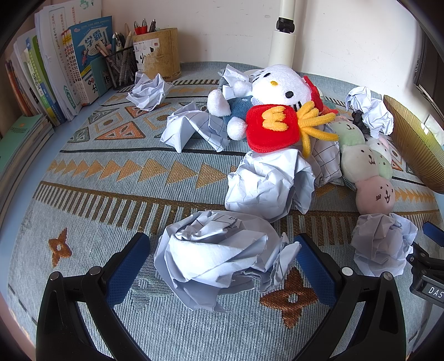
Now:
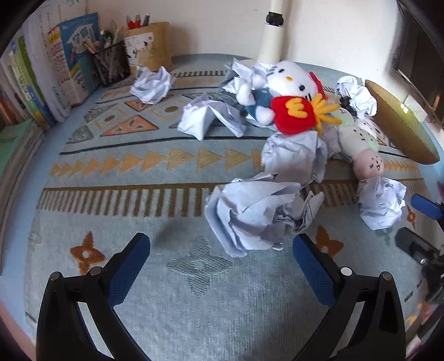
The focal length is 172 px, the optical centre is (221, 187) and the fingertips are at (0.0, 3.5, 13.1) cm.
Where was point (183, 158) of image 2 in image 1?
[155, 170]
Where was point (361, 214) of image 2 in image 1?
[355, 257]
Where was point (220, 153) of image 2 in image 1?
[195, 168]
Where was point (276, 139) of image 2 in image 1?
[249, 157]
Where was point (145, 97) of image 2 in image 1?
[140, 104]
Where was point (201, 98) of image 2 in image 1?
[187, 107]
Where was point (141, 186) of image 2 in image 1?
[112, 194]
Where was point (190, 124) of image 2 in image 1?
[170, 135]
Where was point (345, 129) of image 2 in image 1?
[350, 149]
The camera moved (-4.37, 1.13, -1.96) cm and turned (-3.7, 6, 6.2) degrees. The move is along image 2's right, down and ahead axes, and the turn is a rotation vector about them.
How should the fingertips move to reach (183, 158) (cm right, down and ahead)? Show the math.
In image 1: (155, 170)
Lens distortion: small
Without the rotation = (155, 170) rotated by (3.7, -6, -6.2) degrees = (131, 166)
Disparity in x = 131 − 183 = -52 px
Pixels from centre = 131 − 221 = -90 px
Depth = (focal length × move right − pixels from centre × move ahead) ÷ disparity = (172 × (-4.37) − (-90) × (-1.96)) ÷ (-52) = (-751.64 − 176.4) ÷ (-52) = -928.04 ÷ (-52) = 17.8 cm
Right of the camera ≈ -4.1 cm
Down from the camera ≈ -3.1 cm
From the fingertips = (right, down, depth) − fingertips = (-4.1, -3.1, 17.8) − (0.0, 3.5, 13.1) = (-4.1, -6.6, 4.7) cm
Between the fingers? no
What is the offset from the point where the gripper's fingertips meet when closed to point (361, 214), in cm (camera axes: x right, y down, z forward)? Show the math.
In image 1: (355, 257)
Lens distortion: too large to triangulate
Depth ≈ 13.6 cm
Right of the camera ≈ 15.0 cm
Down from the camera ≈ 2.9 cm
From the fingertips = (right, down, depth) − fingertips = (15.0, 2.9, 13.6) − (0.0, 3.5, 13.1) = (15.0, -0.6, 0.5) cm
Between the fingers? no
